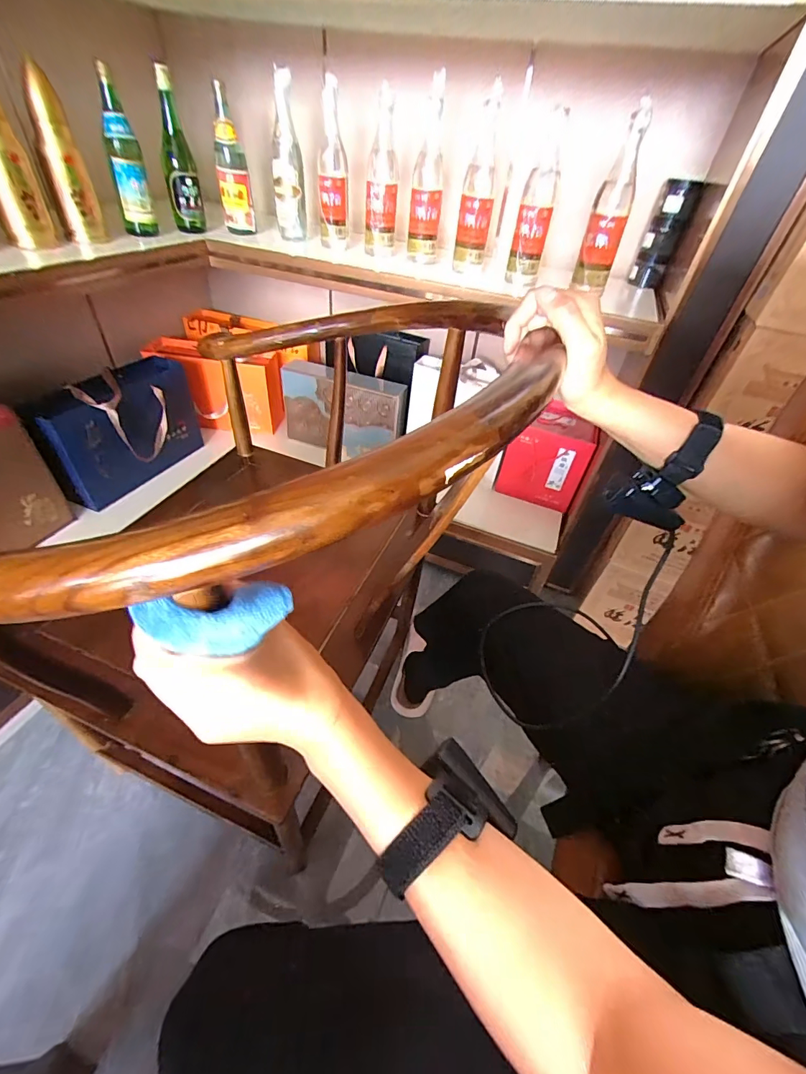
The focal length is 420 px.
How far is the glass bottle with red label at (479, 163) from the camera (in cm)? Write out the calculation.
Endpoints: (495, 78), (469, 271)
Physical size ≈ 39.2 cm
Size in the image = sqrt((495 - 469)^2 + (271 - 78)^2) = 195 px
Distance from the camera = focal length * physical size / size in the image = 420 * 39.2 / 195 = 84.4 cm
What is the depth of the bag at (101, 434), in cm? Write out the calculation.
Endpoints: (45, 462), (190, 389)
Physical size ≈ 40.5 cm
Size in the image = sqrt((190 - 45)^2 + (462 - 389)^2) = 162 px
Distance from the camera = focal length * physical size / size in the image = 420 * 40.5 / 162 = 105.0 cm
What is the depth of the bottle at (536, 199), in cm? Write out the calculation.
Endpoints: (562, 105), (515, 292)
Physical size ≈ 37.4 cm
Size in the image = sqrt((562 - 515)^2 + (292 - 105)^2) = 193 px
Distance from the camera = focal length * physical size / size in the image = 420 * 37.4 / 193 = 81.4 cm
